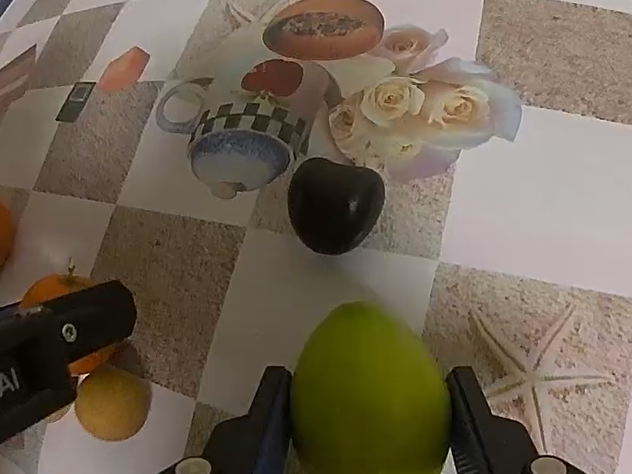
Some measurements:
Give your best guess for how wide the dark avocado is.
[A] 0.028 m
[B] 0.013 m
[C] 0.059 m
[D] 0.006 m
[A] 0.028 m
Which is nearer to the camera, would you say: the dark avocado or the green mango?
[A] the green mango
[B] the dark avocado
[A] the green mango
